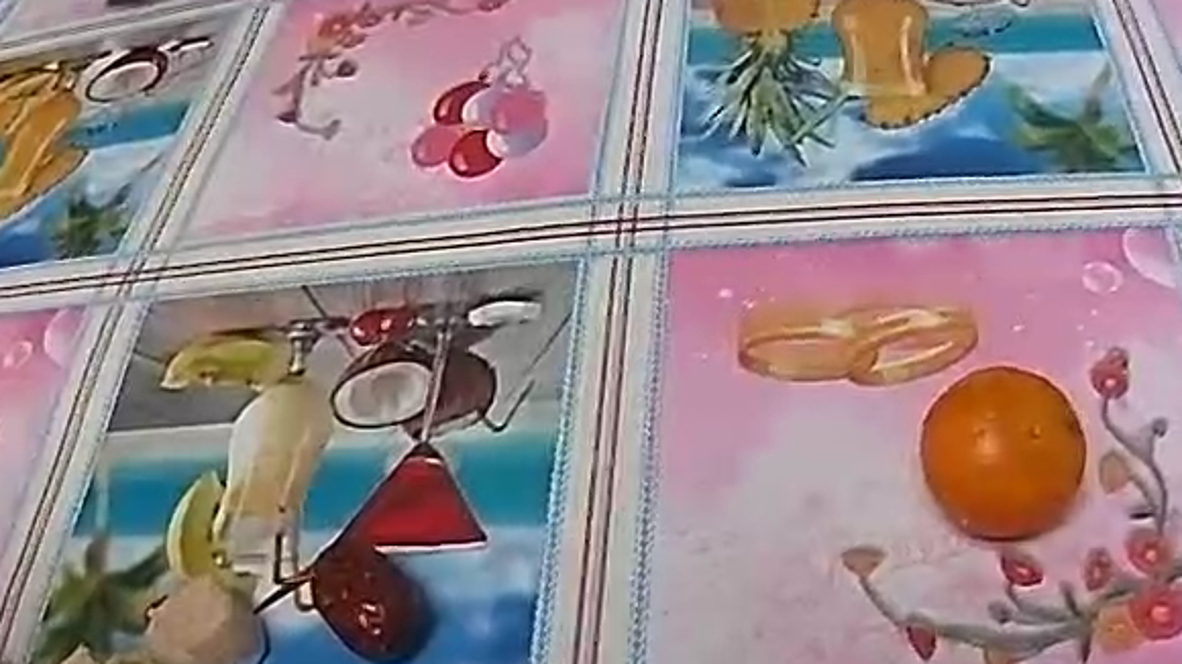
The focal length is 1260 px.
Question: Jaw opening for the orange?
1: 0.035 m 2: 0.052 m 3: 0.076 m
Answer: 1

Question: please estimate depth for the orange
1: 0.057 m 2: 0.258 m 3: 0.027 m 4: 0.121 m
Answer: 2

